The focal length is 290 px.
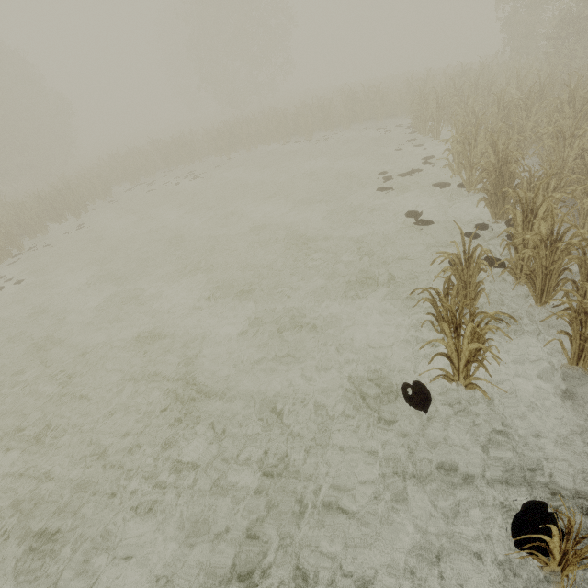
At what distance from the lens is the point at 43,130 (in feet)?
91.4

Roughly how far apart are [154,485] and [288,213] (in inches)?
359

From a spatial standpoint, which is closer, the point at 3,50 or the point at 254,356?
the point at 254,356

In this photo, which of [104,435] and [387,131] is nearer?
[104,435]

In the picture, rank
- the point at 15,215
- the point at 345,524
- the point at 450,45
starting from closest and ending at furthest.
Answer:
1. the point at 345,524
2. the point at 15,215
3. the point at 450,45

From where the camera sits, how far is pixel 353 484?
3854 millimetres

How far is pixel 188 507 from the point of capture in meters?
4.13

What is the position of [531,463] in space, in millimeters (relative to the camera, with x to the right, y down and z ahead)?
(2752, 1964, 3406)

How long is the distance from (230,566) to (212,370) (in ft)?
10.4

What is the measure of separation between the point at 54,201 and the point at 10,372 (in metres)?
12.7

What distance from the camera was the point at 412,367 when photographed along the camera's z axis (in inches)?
193

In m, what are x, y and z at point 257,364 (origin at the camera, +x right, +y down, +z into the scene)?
(-0.72, 1.40, 5.86)

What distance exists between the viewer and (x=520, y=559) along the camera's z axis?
9.37 feet

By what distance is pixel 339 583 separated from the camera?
3.15 m

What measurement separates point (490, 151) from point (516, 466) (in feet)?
22.6

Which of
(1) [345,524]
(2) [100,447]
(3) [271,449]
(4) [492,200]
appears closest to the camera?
(1) [345,524]

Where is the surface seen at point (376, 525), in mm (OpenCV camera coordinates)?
(962, 2703, 3439)

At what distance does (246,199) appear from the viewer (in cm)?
1335

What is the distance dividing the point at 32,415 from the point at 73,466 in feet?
6.89

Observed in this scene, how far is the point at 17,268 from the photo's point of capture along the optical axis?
515 inches

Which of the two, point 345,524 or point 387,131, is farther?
point 387,131

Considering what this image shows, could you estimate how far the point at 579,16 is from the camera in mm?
11633
